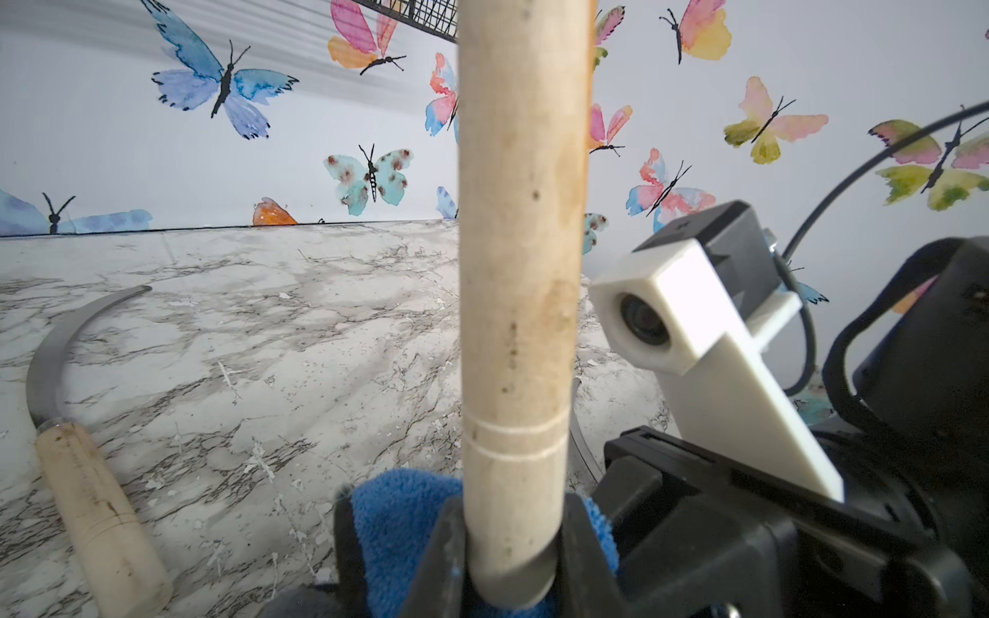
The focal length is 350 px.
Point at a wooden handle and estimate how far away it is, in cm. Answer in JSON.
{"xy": [523, 108], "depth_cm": 4.7}
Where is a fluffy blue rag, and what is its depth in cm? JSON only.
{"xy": [389, 494], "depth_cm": 9.8}
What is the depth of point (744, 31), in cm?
51.9
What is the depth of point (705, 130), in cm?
57.9
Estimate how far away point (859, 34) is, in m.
0.444
